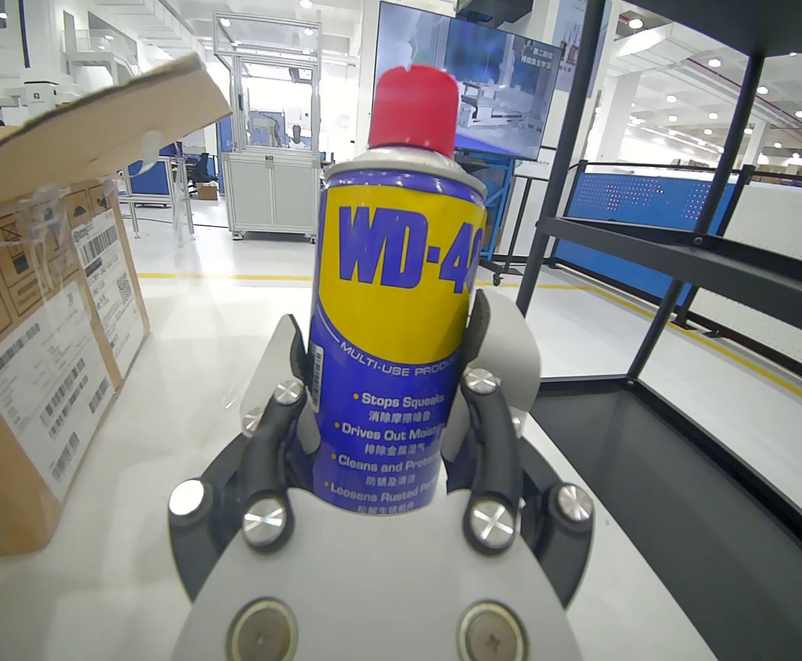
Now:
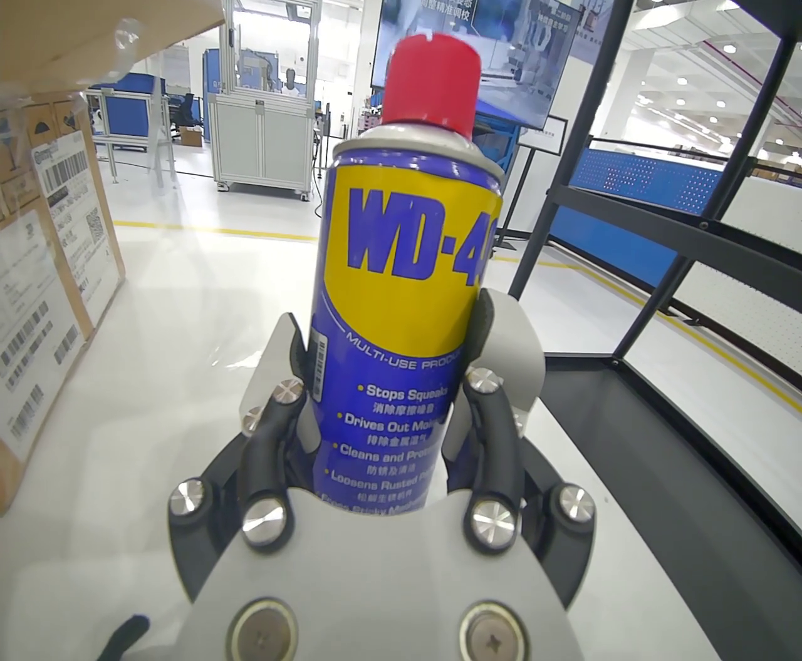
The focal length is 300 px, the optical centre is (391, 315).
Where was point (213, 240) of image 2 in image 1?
[229, 288]
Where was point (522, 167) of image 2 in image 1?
[521, 196]
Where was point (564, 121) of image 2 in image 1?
[554, 150]
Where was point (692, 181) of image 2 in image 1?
[692, 194]
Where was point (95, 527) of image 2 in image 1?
[123, 558]
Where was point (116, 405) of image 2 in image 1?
[141, 448]
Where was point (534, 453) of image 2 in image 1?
on the gripper
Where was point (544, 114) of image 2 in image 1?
[537, 146]
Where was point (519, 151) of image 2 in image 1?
[516, 182]
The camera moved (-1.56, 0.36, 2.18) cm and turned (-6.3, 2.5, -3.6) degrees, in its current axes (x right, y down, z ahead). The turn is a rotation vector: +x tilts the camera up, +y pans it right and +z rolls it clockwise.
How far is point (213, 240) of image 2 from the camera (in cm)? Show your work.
Match in image 1: (229, 288)
Lens distortion: small
Without the rotation = (229, 288) rotated by (6.3, -2.5, 3.6) degrees = (212, 242)
Disparity in y = 242 - 240 = 2 px, too small to triangulate
Depth by eye ≈ 38.9 cm
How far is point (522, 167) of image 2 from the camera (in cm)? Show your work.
Match in image 1: (521, 196)
Lens distortion: small
Without the rotation = (521, 196) rotated by (6.3, -2.5, 3.6) degrees = (520, 167)
Disparity in x = 520 - 522 = -2 px, too small to triangulate
Depth by eye ≈ 322.7 cm
